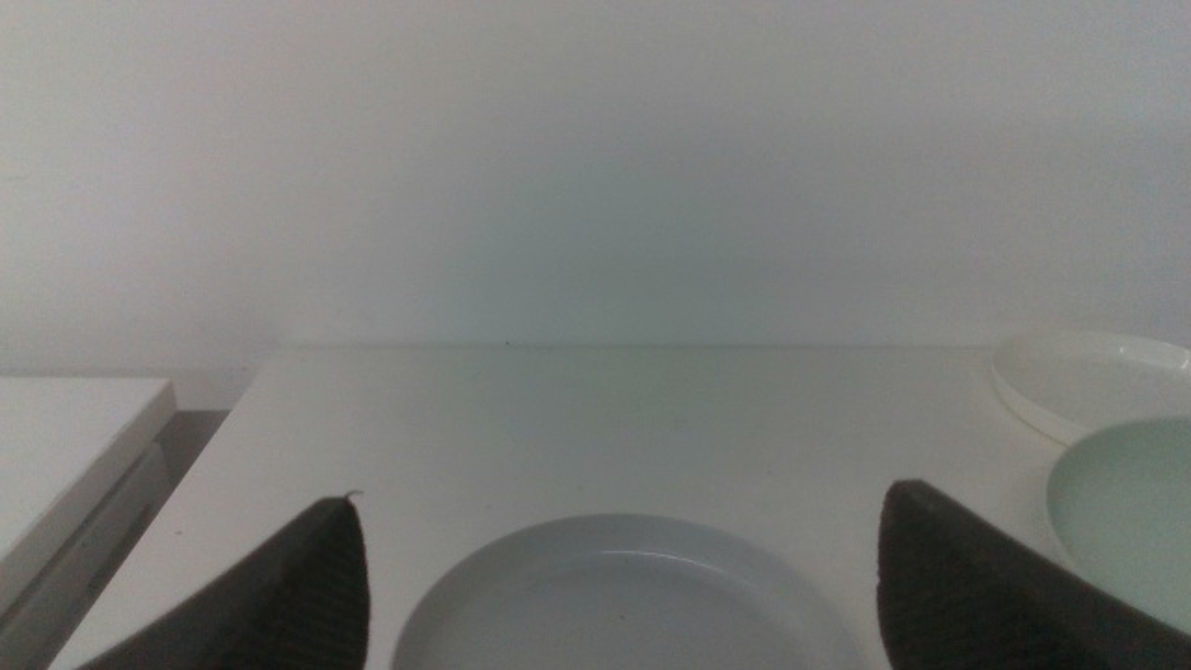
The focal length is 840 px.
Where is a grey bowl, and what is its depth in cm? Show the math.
Pixel: (624, 596)
Endpoints: (428, 591), (817, 591)
Size in the image = 817 - 428 = 389 px
True size: about 17.0 cm
Distance = focal length * true size / size in the image = 840 * 17.0 / 389 = 36.7 cm
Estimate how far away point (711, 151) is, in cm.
60.0
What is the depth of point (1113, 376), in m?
0.604
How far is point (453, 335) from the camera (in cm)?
65.4
